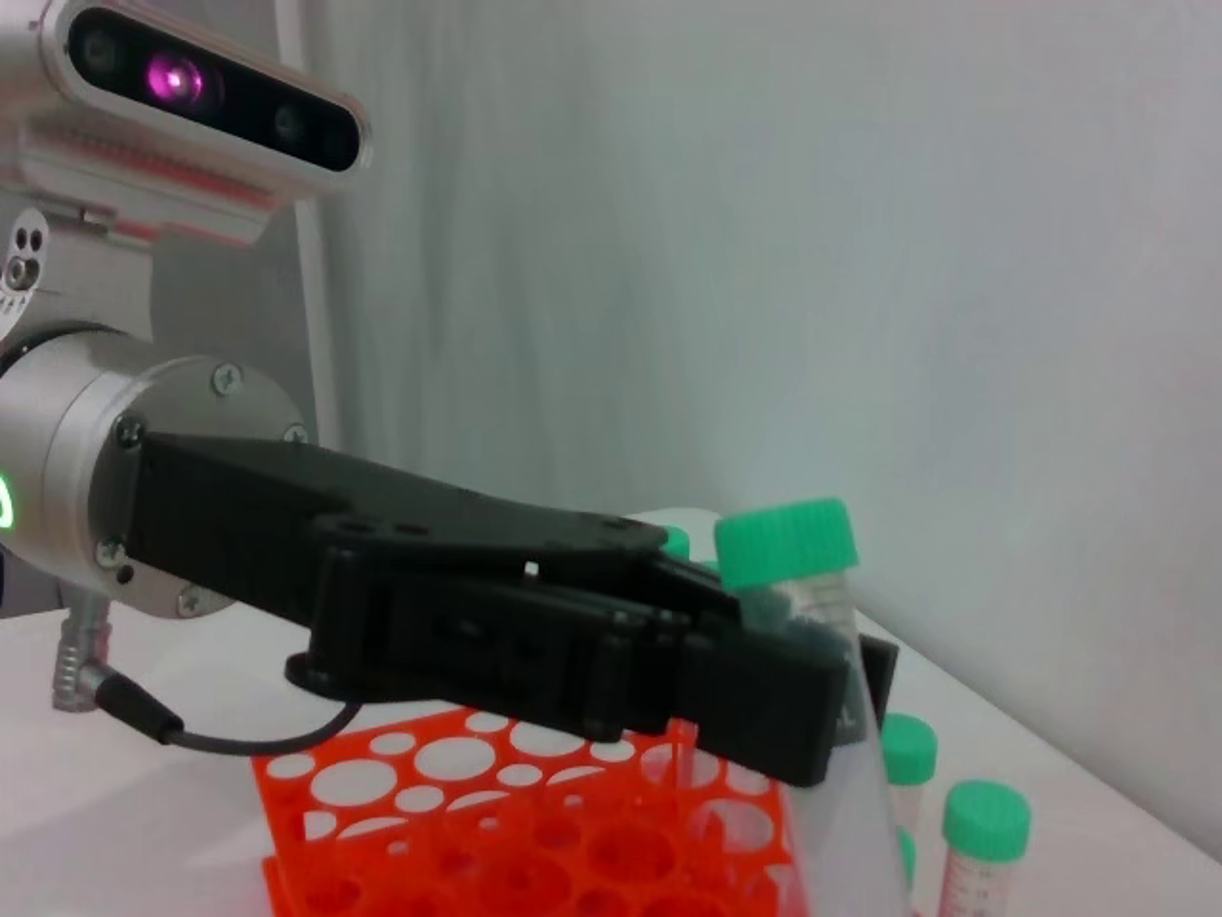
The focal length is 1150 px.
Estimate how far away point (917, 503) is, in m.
0.590
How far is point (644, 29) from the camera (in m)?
0.754
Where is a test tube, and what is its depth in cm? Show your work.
Pixel: (986, 822)
Edges: (950, 848), (1024, 851)
Span in pixels = sqrt((1024 - 950)**2 + (851 - 848)**2) = 74 px
True span ~ 1.9 cm
Distance from the camera = focal length * true span / span in pixels = 1150 * 1.9 / 74 = 29.5 cm
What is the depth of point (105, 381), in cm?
17.4
